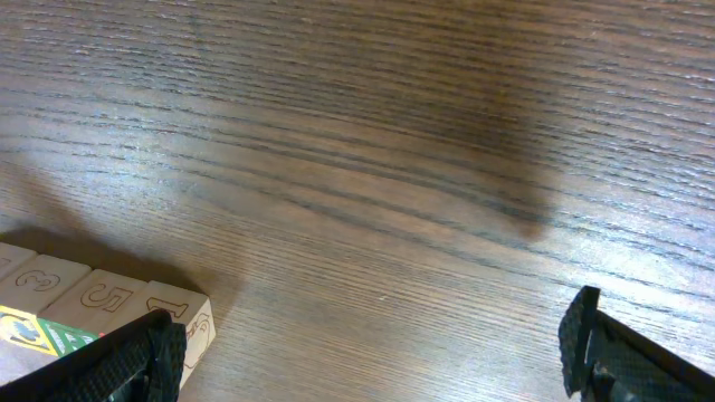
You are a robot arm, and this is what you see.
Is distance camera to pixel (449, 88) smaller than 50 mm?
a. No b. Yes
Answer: a
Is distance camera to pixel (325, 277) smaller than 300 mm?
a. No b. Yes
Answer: b
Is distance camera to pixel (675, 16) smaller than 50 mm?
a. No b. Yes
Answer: a
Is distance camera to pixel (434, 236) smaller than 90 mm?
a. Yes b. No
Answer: b
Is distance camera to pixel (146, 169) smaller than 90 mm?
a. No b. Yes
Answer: a
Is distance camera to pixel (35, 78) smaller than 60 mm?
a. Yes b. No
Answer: b
